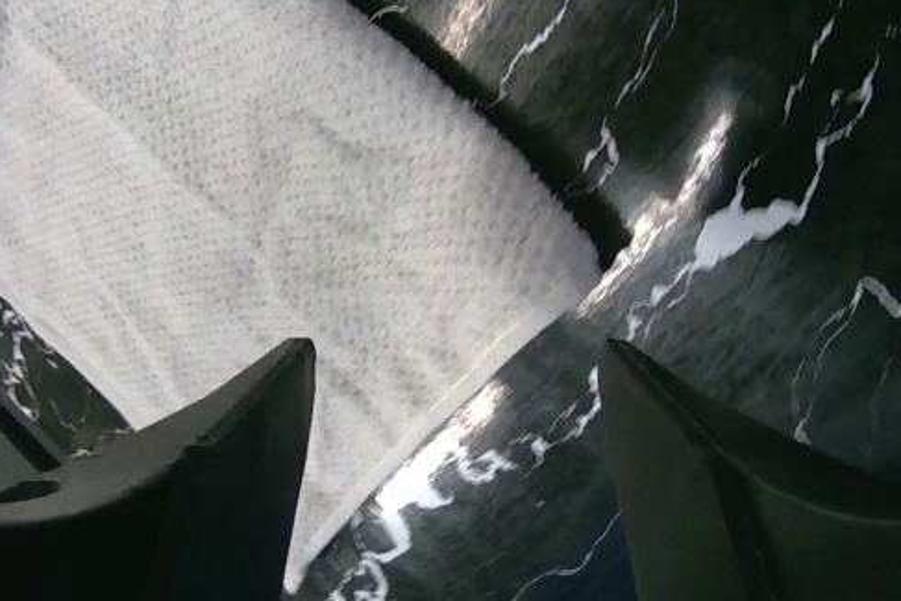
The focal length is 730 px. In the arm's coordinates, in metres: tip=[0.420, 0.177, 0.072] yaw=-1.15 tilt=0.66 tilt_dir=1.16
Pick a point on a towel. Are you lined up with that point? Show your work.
Towel: at (217, 171)
Going straight down, the gripper lands at: (546, 265)
Offset right in the image ≈ -0.124 m
Offset up in the image ≈ 0.007 m
Image right, in the arm's axes = (cos(yaw), sin(yaw)) = (cos(-1.15), sin(-1.15)) = (0.408, -0.913)
Image up, in the arm's axes = (-sin(yaw), cos(yaw)) = (0.913, 0.408)
Move = offset right × image right + offset up × image up = -0.124 × (0.408, -0.913) + 0.007 × (0.913, 0.408) = (-0.044, 0.116) m
New position = tip + move = (0.420, 0.177) + (-0.044, 0.116) = (0.376, 0.293) m
Distance to move = √((-0.044)² + 0.116²) = 0.124 m
Lined up (within 0.02 m)? 0.124 ≥ 0.02, so no
